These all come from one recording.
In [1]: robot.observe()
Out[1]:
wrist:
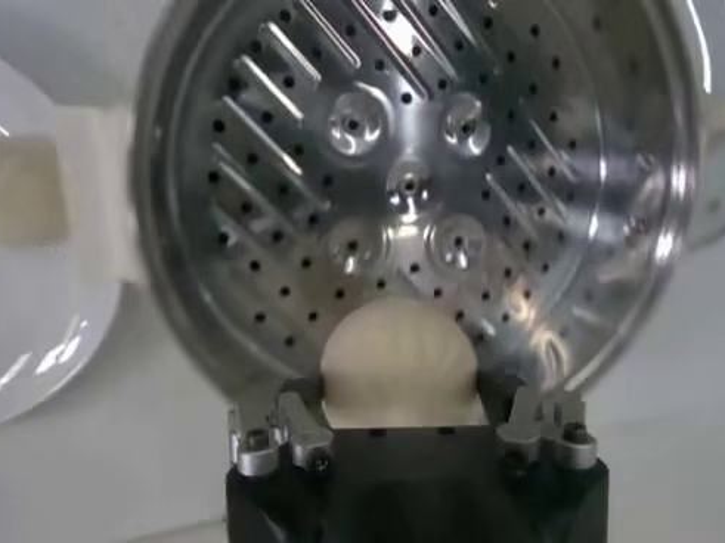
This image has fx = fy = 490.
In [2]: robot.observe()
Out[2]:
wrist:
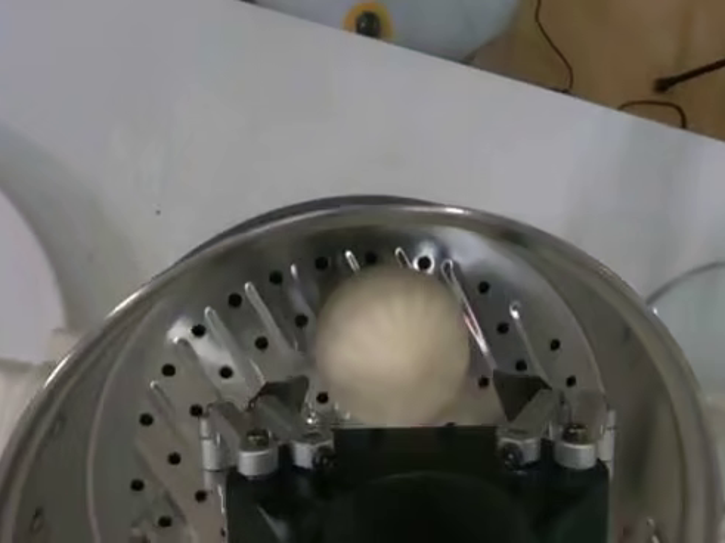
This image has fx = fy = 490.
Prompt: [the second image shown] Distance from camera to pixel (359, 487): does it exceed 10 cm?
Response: Yes.

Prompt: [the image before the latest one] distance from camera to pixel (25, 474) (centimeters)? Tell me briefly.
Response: Pixel (25, 474) has a depth from the camera of 44.9 cm.

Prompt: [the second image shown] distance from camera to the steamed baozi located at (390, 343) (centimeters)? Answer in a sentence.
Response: The steamed baozi located at (390, 343) lies at roughly 20.9 cm from the camera.

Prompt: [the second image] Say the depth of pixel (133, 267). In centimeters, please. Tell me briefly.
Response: Pixel (133, 267) is at a depth of 37.8 cm.

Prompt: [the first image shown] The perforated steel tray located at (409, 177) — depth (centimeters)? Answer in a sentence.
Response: In camera coordinates, the perforated steel tray located at (409, 177) has a depth of 29.4 cm.

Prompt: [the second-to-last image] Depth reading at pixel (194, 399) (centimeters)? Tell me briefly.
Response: Looking through the camera, pixel (194, 399) is about 46.5 cm away.

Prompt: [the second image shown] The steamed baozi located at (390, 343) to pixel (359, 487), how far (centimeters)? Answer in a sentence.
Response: The steamed baozi located at (390, 343) and pixel (359, 487) are 8.0 cm apart.

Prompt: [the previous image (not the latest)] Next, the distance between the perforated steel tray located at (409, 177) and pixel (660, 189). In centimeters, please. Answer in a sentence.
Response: The actual distance between the perforated steel tray located at (409, 177) and pixel (660, 189) is close to 14.6 cm.

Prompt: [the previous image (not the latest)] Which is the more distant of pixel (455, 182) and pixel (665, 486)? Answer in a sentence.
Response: Of pixel (455, 182) and pixel (665, 486), the one sitting further away is pixel (665, 486).

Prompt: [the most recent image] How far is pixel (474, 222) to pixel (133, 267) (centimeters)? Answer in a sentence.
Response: The direct distance between pixel (474, 222) and pixel (133, 267) works out to 27.9 cm.

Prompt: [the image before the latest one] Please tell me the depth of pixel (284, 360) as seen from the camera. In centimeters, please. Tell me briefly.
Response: Pixel (284, 360) lies at roughly 30.0 cm from the camera.

